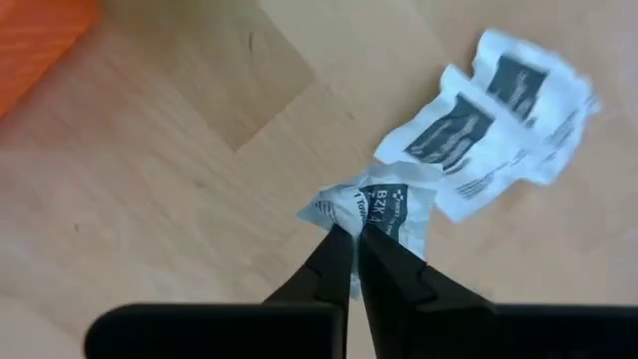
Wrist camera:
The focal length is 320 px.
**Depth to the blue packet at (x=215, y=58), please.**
I can't find the blue packet in this picture.

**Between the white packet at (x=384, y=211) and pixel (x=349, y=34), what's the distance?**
70mm

